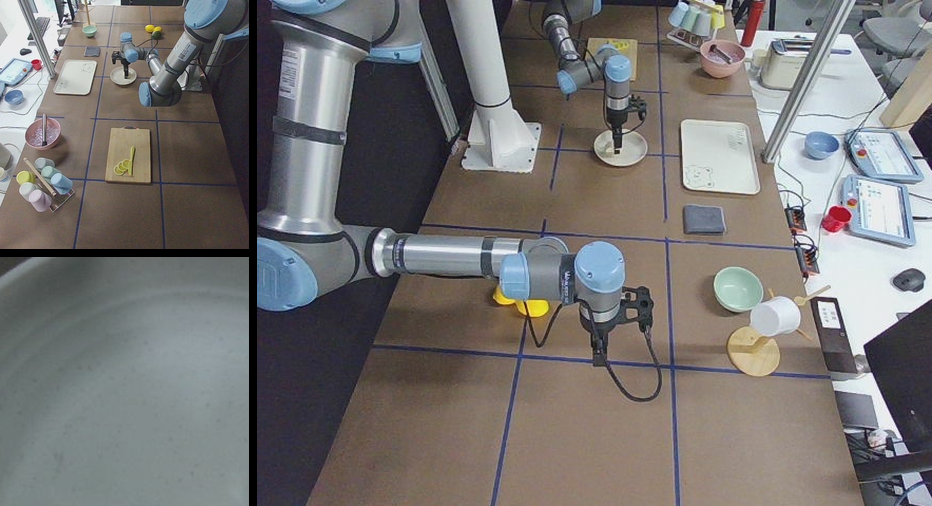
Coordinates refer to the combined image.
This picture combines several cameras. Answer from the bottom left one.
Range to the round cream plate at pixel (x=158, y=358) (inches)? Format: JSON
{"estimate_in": 6.7}
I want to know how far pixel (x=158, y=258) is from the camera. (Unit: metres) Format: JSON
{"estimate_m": 0.154}
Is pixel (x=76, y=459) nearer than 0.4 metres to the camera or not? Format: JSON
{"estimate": true}
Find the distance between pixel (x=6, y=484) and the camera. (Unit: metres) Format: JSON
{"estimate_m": 0.176}
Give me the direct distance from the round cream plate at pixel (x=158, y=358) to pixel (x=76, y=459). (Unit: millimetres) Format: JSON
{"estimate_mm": 45}
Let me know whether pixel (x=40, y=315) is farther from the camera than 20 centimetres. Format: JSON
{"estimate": false}
